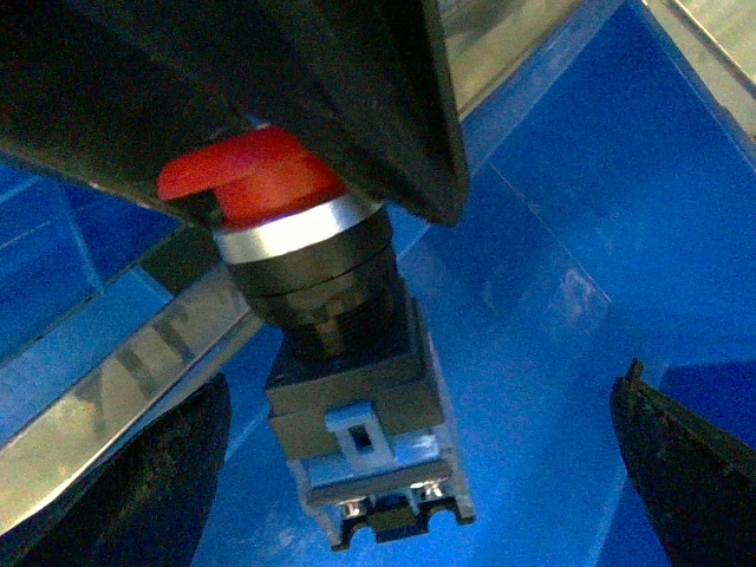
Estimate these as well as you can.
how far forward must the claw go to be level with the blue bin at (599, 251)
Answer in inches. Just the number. 12.1
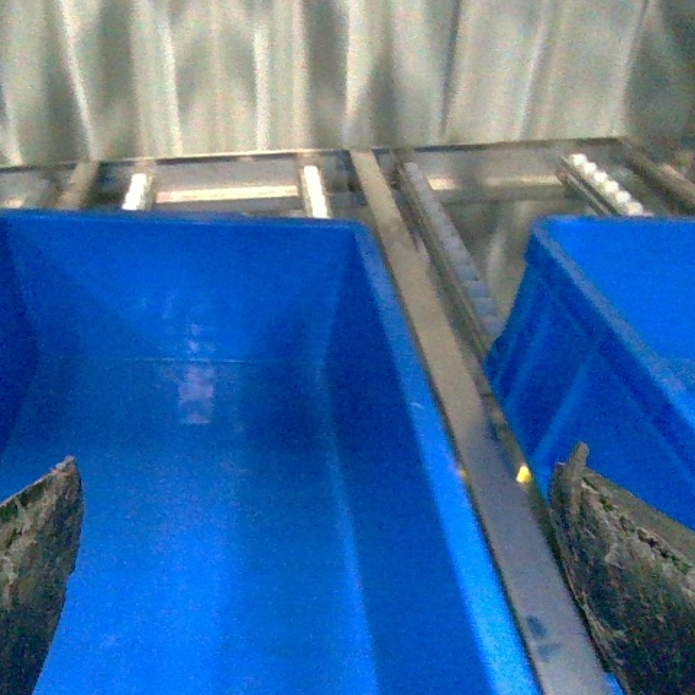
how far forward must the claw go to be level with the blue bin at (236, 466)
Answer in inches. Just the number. 13.2
